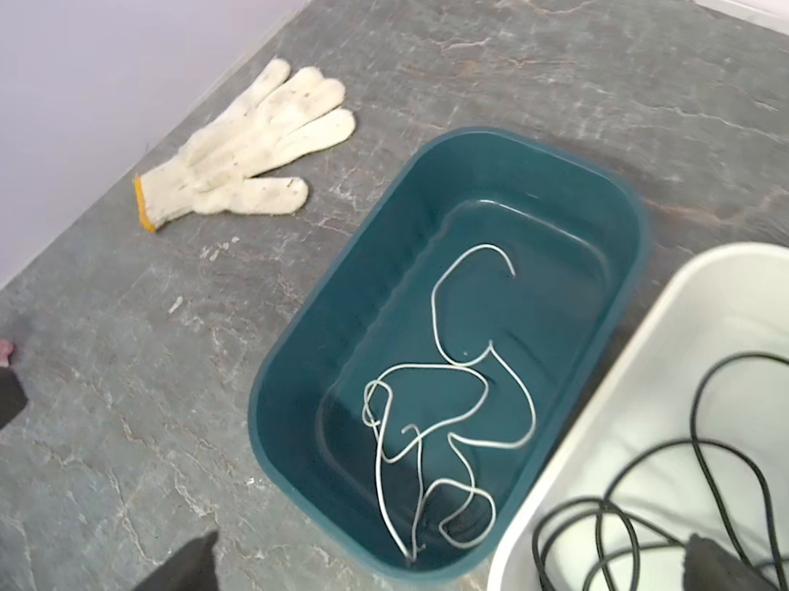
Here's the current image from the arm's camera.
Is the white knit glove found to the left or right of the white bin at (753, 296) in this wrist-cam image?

Left.

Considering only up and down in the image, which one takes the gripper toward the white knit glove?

Up.

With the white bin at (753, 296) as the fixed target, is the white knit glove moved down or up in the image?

Down.

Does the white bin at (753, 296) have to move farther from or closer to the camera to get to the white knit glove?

Farther.

